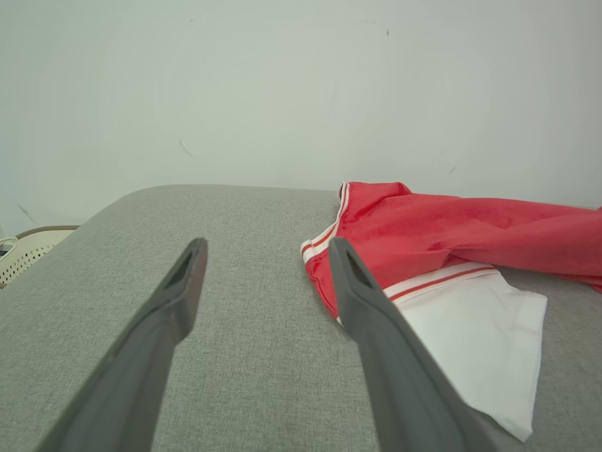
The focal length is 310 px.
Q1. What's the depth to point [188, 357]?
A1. Approximately 20.2 centimetres.

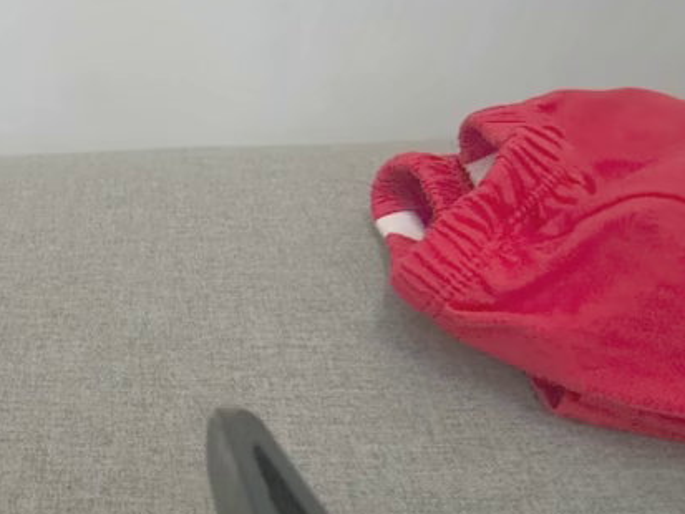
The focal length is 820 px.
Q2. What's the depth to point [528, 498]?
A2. Approximately 19.3 centimetres.

